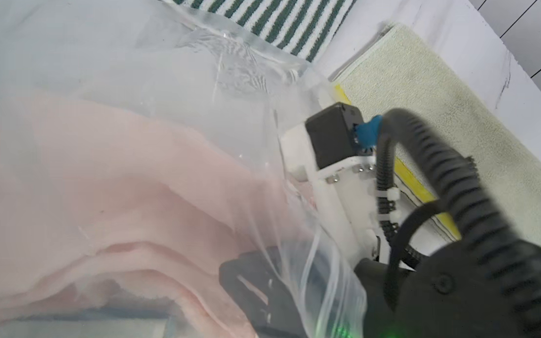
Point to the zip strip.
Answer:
(331, 334)

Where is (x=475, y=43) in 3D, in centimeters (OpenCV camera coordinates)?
(30.2, -17.3, 45.1)

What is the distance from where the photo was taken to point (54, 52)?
337 millimetres

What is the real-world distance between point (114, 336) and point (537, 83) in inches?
25.37

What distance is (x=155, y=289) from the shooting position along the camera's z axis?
25.6 centimetres

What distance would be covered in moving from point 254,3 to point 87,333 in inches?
13.32

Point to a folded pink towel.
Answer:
(98,212)

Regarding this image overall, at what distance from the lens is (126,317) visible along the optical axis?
0.820ft

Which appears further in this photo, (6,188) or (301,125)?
(6,188)

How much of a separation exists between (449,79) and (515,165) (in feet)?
0.45

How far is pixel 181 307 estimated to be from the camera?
0.25 metres

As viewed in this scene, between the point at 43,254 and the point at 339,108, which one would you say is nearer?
the point at 339,108

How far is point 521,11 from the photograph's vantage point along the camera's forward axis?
1.522 ft

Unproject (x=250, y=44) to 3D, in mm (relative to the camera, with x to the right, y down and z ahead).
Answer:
(-17, -123, 369)

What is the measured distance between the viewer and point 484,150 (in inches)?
15.16

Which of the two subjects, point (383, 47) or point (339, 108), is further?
point (383, 47)

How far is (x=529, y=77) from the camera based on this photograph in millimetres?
453

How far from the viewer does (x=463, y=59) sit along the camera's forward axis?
433 millimetres

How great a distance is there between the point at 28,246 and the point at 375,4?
0.44 m
